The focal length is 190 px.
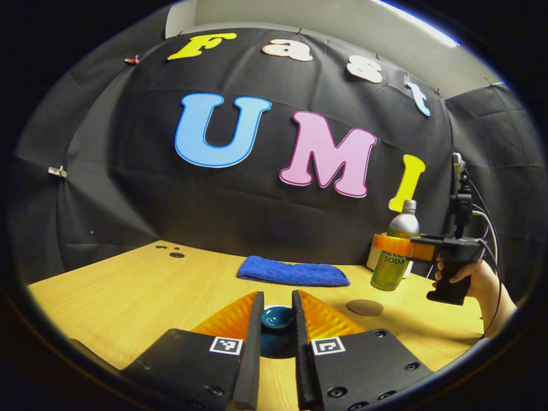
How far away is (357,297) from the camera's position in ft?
1.315

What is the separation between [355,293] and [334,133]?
0.622m

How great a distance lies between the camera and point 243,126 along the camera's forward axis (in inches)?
22.30

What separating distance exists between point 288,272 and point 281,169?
38.2 cm

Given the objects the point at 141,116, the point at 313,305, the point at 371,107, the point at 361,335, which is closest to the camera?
the point at 361,335

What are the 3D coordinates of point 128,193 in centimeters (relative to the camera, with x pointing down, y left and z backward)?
(-5.8, 55.9, -53.6)

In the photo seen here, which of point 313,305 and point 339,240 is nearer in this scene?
point 313,305

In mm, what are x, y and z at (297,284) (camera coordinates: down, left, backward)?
(257, -65, -477)

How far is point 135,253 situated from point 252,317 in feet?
1.851

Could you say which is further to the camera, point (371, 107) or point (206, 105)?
point (371, 107)

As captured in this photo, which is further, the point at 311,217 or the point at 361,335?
the point at 311,217

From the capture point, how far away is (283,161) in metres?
0.611

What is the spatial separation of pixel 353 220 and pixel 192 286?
0.615m

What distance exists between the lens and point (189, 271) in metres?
0.440

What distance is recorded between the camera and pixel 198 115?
0.530 metres

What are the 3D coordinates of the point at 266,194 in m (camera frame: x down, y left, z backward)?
(-0.043, 0.027, -0.625)

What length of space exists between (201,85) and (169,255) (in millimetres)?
710

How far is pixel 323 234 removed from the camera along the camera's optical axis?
26.53 inches

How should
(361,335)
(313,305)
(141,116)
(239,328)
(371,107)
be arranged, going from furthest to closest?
(371,107) → (141,116) → (313,305) → (239,328) → (361,335)

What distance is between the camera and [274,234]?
0.658m

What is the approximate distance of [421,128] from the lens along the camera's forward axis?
2.079 feet

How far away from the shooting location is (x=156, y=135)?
516 mm

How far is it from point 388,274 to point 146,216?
769mm
